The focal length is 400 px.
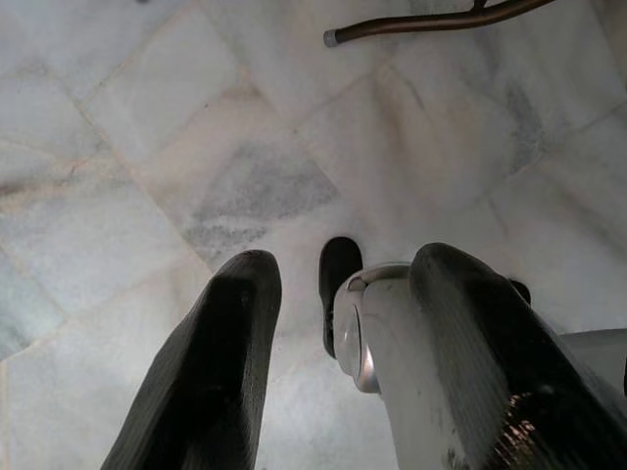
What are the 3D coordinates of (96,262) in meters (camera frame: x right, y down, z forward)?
(-0.368, 0.047, 0.666)

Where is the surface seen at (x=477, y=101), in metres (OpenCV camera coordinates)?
(0.280, -0.232, 0.691)

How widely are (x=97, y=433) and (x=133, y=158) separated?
1.527 ft

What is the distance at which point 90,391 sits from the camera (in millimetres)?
665

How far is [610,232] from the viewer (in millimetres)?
696

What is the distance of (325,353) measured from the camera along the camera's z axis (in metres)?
0.675

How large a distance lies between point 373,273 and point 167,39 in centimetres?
57.3

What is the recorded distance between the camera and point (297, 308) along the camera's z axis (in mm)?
673

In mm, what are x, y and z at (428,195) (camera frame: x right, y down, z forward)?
(191, -67, 683)

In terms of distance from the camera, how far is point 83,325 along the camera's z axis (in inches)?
26.19

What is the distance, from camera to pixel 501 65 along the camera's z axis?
69.6 centimetres

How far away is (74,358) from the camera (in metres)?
0.665

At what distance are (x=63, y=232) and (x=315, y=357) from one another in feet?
1.551

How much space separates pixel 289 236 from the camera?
0.674 m

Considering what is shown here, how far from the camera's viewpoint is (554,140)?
697 mm

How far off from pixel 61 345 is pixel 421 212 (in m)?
0.645

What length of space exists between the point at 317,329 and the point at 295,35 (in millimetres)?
501

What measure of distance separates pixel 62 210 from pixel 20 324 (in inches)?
8.00
